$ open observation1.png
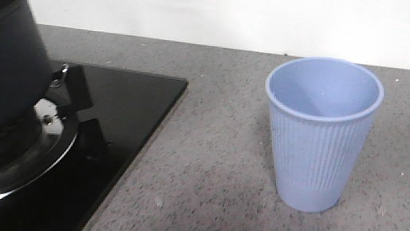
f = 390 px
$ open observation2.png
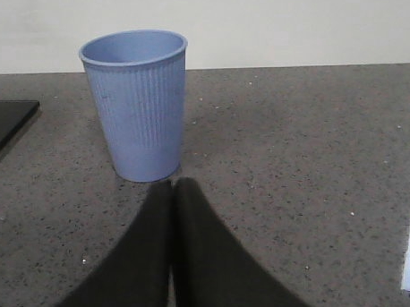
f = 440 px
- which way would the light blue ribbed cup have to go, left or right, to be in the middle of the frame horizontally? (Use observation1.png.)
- left
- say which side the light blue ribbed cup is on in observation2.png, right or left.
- left
